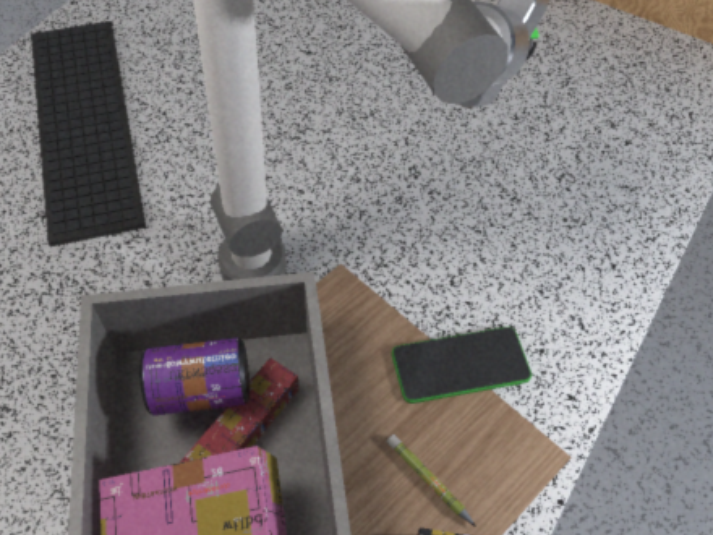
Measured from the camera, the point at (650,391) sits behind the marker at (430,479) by 110.6 cm.
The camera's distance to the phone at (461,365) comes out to 91.5 cm.
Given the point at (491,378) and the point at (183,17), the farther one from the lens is the point at (183,17).
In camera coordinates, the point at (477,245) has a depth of 103.1 cm.
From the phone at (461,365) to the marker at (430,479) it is 15.1 cm.
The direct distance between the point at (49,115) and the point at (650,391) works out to 155.6 cm.
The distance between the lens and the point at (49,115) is 111.8 cm.
